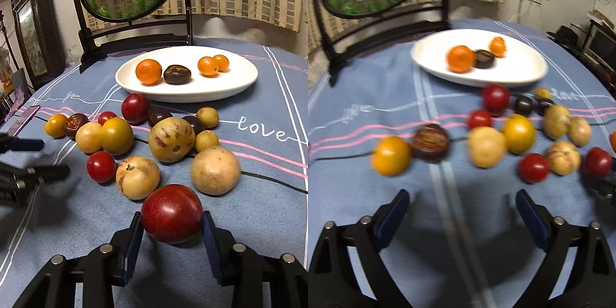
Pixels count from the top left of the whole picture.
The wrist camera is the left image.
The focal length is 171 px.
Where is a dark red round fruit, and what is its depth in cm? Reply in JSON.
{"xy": [172, 212], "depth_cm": 10.0}
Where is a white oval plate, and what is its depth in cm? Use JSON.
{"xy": [242, 78], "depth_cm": 24.8}
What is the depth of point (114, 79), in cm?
30.6
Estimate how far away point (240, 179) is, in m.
0.15
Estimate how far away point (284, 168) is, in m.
0.15
